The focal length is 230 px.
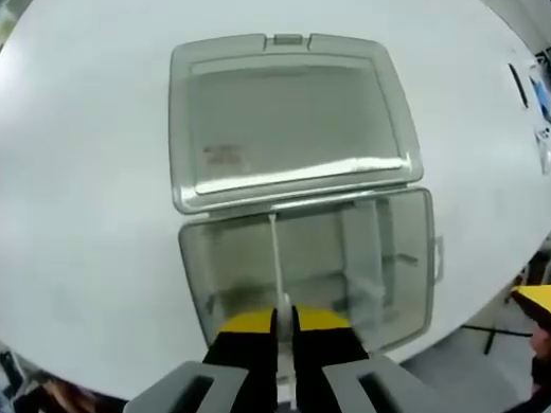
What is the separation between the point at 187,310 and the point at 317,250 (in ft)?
0.376

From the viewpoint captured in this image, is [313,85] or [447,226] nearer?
[313,85]

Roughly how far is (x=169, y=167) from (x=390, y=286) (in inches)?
8.23

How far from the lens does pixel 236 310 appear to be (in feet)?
0.526

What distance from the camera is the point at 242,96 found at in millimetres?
139

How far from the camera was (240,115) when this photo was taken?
5.40 inches

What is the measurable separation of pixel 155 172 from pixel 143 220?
3.9 cm

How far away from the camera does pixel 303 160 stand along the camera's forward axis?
0.475ft

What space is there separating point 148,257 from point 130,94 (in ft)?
0.462

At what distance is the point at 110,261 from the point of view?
0.149 meters

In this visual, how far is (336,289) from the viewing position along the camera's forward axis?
0.554 feet

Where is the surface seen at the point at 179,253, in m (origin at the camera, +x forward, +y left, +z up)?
(0.156, 0.072, -0.035)

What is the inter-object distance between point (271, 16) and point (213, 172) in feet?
0.569

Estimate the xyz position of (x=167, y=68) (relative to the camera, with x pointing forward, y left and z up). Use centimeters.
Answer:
(15.3, 9.4, 12.1)

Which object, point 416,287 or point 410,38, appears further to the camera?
point 410,38

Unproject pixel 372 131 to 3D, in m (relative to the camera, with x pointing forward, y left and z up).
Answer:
(0.151, -0.072, 0.056)

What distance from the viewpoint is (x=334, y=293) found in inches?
6.65

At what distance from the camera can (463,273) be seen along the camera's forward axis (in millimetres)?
189

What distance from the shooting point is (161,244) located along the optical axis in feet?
0.507

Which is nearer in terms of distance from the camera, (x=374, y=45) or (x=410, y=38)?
(x=374, y=45)

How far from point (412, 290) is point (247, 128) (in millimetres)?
174
